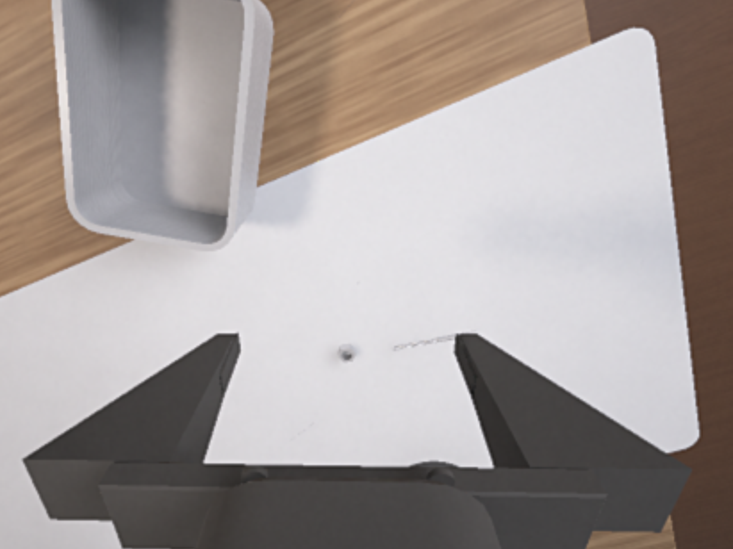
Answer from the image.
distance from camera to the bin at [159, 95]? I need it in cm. 24.3
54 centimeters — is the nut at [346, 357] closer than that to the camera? yes
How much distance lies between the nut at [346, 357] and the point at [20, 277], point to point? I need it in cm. 25.7
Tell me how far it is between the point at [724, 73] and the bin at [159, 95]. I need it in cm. 139.2
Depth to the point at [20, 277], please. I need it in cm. 29.1
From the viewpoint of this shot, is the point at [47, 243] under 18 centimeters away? no
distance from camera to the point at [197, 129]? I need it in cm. 25.2
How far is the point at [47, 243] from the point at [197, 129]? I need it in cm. 14.6
